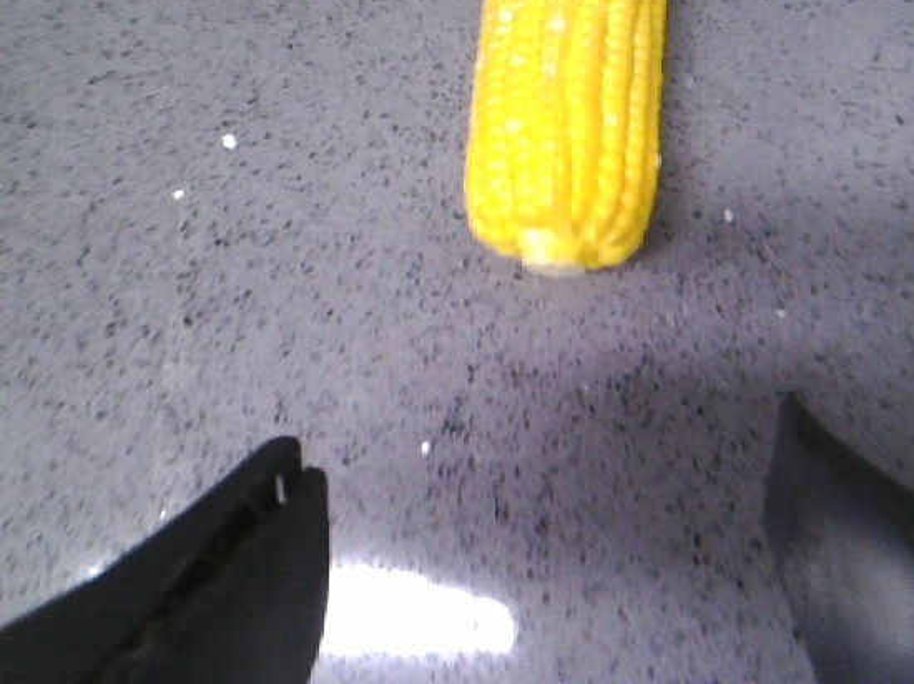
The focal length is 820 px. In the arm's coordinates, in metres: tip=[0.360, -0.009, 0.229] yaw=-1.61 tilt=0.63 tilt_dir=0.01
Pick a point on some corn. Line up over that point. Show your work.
Corn: pixel (567, 95)
Going straight down, the gripper lands at: (562, 490)
Offset right in the image ≈ 0.005 m
Offset up in the image ≈ 0.094 m
Image right, in the arm's axes = (cos(yaw), sin(yaw)) = (cos(-1.61), sin(-1.61)) = (-0.039, -0.999)
Image up, in the arm's axes = (-sin(yaw), cos(yaw)) = (0.999, -0.039)
Move = offset right × image right + offset up × image up = 0.005 × (-0.039, -0.999) + 0.094 × (0.999, -0.039) = (0.094, -0.009) m
Target = tip + move = (0.360, -0.009) + (0.094, -0.009) = (0.454, -0.018) m
Distance to move = √(0.094² + (-0.009)²) = 0.094 m
Lined up already (within 0.02 m)? 0.094 ≥ 0.02, so no
